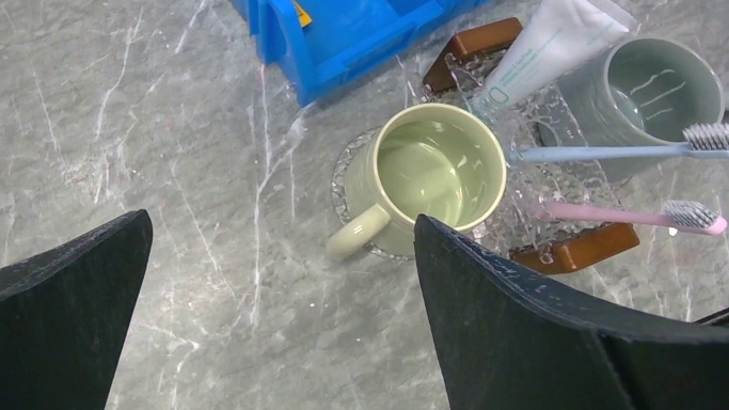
the pink toothbrush offset from gripper (L/R) - 18.5 centimeters to the right
L/R of the white toothpaste tube w.r.t. gripper - right
tool tip to the white toothpaste tube along axis - 15.9 centimeters
the green mug at <428, 169> side relative to gripper (left/right) - right
